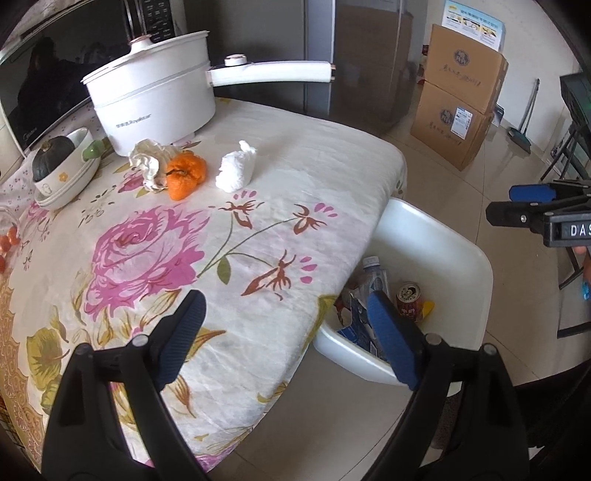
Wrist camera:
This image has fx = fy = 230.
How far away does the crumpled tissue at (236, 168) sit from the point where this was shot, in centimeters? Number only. 22.9
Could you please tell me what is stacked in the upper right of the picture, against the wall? Brown cardboard boxes
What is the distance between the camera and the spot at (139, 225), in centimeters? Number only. 22.7
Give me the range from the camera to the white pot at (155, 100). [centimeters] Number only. 24.2
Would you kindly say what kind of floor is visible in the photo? A light tiled floor
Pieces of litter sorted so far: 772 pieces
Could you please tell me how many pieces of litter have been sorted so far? So far, 772 pieces of litter have been sorted.
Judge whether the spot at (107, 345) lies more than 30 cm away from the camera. No
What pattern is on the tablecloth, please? Pink flowers with leaves
